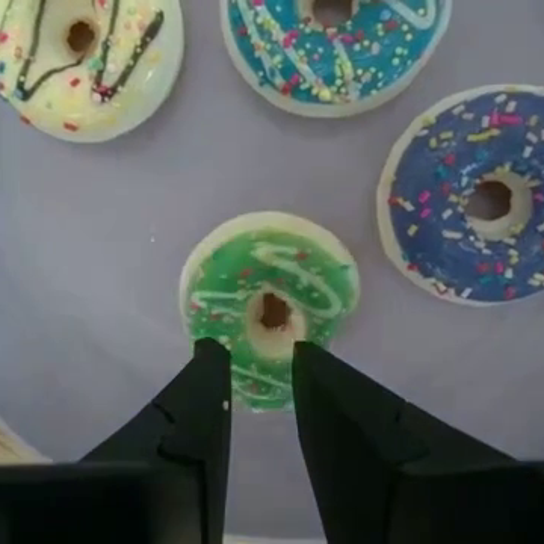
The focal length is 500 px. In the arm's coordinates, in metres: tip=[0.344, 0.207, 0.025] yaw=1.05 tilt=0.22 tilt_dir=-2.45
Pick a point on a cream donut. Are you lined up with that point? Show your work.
Cream donut: at (82, 55)
Where the gripper would land: (268, 336)
Gap right in the image ≈ -0.048 m
Gap up in the image ≈ 0.065 m
Image right, in the arm's axes = (cos(yaw), sin(yaw)) = (cos(1.05), sin(1.05)) = (0.498, 0.867)
Image up, in the arm's axes = (-sin(yaw), cos(yaw)) = (-0.867, 0.498)
Move = gap right × image right + gap up × image up = -0.048 × (0.498, 0.867) + 0.065 × (-0.867, 0.498) = (-0.080, -0.009) m
Goal = tip + move = (0.344, 0.207) + (-0.080, -0.009) = (0.264, 0.198) m
Distance to move = √((-0.080)² + (-0.009)²) = 0.081 m
Lined up (within 0.02 m)? 0.081 ≥ 0.02, so no
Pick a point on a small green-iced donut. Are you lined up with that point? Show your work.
Small green-iced donut: at (269, 302)
Where the gripper would land: (268, 336)
Gap right in the image ≈ -0.001 m
Gap up in the image ≈ 0.008 m
Image right, in the arm's axes = (cos(yaw), sin(yaw)) = (cos(1.05), sin(1.05)) = (0.498, 0.867)
Image up, in the arm's axes = (-sin(yaw), cos(yaw)) = (-0.867, 0.498)
Move = gap right × image right + gap up × image up = -0.001 × (0.498, 0.867) + 0.008 × (-0.867, 0.498) = (-0.007, 0.003) m
Goal = tip + move = (0.344, 0.207) + (-0.007, 0.003) = (0.337, 0.210) m
Distance to move = √((-0.007)² + 0.003²) = 0.008 m
Lined up (within 0.02 m)? 0.008 < 0.02, so yes
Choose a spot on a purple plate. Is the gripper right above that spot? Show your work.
Purple plate: at (2, 259)
Where the gripper would land: (268, 336)
Gap right in the image ≈ -0.078 m
Gap up in the image ≈ 0.013 m
Image right, in the arm's axes = (cos(yaw), sin(yaw)) = (cos(1.05), sin(1.05)) = (0.498, 0.867)
Image up, in the arm's axes = (-sin(yaw), cos(yaw)) = (-0.867, 0.498)
Move = gap right × image right + gap up × image up = -0.078 × (0.498, 0.867) + 0.013 × (-0.867, 0.498) = (-0.050, -0.061) m
Goal = tip + move = (0.344, 0.207) + (-0.050, -0.061) = (0.294, 0.146) m
Distance to move = √((-0.050)² + (-0.061)²) = 0.079 m
Lined up (within 0.02 m)? 0.079 ≥ 0.02, so no
